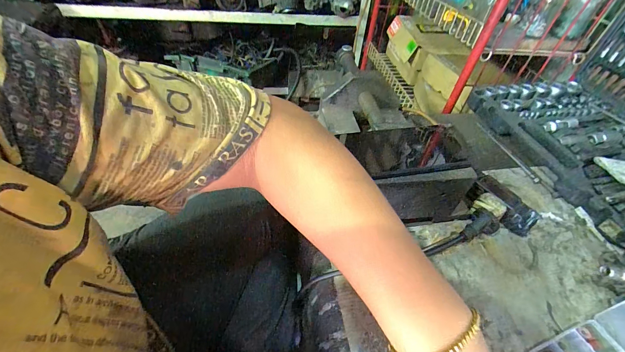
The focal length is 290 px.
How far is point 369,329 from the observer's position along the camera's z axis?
31.5cm

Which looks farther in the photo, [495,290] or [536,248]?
[536,248]

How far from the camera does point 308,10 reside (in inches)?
46.12

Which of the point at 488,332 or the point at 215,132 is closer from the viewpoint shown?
the point at 215,132

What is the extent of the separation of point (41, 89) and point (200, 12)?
1.21m

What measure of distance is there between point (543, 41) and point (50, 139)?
0.84 meters

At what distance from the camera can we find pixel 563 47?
0.65 meters

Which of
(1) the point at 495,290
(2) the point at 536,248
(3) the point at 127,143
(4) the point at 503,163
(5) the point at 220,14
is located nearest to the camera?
(3) the point at 127,143

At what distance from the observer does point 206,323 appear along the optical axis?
1.394 feet

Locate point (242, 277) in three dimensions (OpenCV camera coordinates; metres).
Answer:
(-0.105, 0.154, 0.442)

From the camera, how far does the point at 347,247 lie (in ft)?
0.71

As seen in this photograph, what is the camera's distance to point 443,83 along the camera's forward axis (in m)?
0.85

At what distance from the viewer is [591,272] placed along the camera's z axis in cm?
37.2

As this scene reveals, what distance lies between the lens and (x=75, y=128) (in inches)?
6.26

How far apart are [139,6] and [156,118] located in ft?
4.17

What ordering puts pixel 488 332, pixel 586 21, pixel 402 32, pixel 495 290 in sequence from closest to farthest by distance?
1. pixel 488 332
2. pixel 495 290
3. pixel 586 21
4. pixel 402 32

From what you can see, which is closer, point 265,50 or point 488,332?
point 488,332

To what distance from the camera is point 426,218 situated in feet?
1.32

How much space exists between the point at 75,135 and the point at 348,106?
1.373 ft

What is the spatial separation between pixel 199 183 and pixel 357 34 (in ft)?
3.82

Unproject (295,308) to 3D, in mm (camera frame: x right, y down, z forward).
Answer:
(-26, 198, 439)

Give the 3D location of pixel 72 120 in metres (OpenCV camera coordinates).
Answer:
(-0.129, -0.030, 0.157)

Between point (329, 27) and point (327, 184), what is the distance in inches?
46.97
